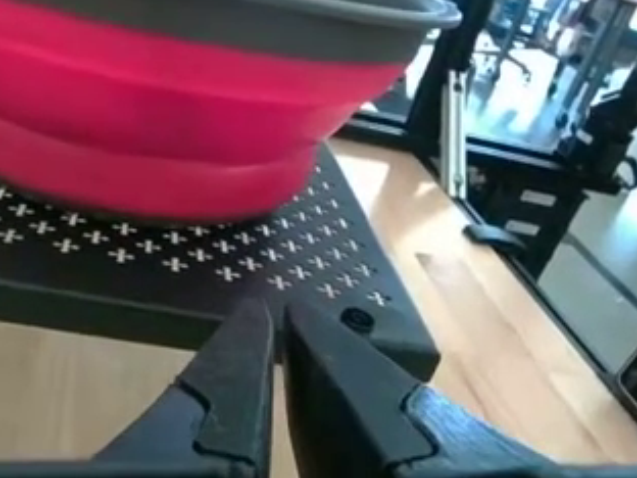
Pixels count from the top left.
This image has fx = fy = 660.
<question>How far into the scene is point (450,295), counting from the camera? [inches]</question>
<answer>20.5 inches</answer>
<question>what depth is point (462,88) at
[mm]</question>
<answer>771 millimeters</answer>
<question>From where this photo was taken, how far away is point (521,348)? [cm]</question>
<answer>48.9 centimeters</answer>
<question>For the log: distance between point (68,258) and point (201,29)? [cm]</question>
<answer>7.6 centimeters</answer>
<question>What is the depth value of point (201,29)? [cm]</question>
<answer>13.9 centimeters</answer>
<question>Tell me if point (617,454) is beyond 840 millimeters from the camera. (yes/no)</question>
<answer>No</answer>
